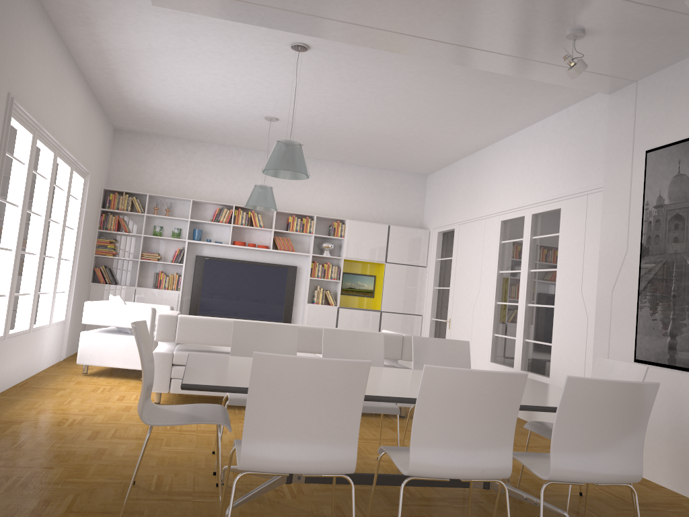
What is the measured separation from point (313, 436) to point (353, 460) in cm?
20

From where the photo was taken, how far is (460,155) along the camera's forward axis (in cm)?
914

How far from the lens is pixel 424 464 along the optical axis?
249 cm

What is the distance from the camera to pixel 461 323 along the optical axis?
865cm

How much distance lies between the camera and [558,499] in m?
3.89

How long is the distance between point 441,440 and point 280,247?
24.5ft

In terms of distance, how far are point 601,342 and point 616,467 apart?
2.88 meters

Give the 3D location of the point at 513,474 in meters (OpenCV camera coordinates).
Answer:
(1.24, 1.68, 4.38)

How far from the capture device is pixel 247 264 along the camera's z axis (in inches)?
386

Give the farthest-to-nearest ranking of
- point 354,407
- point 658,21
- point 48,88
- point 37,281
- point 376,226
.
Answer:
point 376,226 > point 37,281 > point 48,88 > point 658,21 > point 354,407

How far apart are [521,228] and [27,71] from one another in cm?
556

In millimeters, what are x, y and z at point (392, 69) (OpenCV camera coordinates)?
(486, -1781, 6029)

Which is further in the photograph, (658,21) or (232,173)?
(232,173)

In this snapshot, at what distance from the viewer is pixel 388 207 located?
10.6 metres

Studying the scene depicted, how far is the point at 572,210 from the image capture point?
6304mm

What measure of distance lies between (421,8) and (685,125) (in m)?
2.27

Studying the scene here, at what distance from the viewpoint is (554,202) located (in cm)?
666

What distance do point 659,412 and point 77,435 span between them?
4.35 metres

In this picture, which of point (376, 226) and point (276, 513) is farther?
point (376, 226)

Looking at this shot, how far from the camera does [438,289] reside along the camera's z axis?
10053mm

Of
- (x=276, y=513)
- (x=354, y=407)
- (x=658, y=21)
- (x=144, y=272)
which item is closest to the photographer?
(x=354, y=407)

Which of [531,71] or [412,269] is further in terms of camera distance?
[412,269]

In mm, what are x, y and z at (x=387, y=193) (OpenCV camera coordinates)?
(759, -931, 10596)
